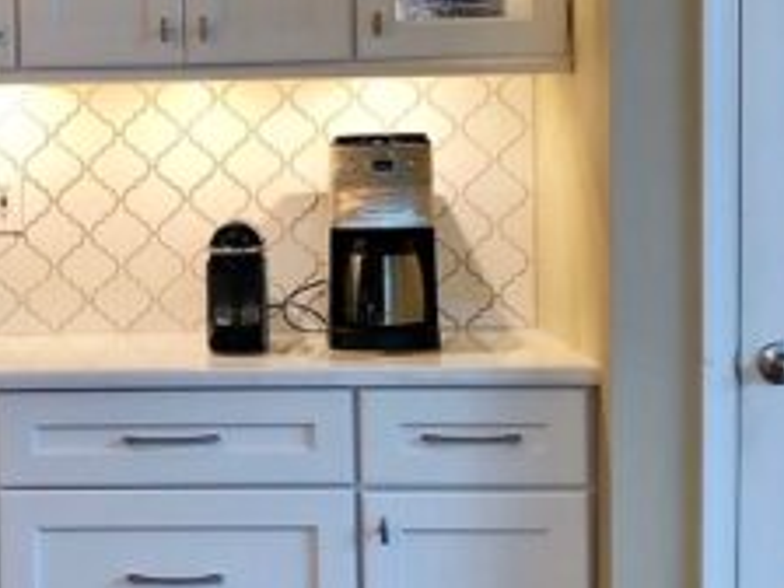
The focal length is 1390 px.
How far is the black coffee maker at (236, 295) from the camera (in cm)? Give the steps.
Opposite edges: (237, 219), (236, 355)
Physical span: about 25.9 cm
Span in pixels = sqrt((237 - 236)^2 + (355 - 219)^2) = 136 px
Depth = focal length * physical span / span in pixels = 1390 * 25.9 / 136 = 264.7 cm
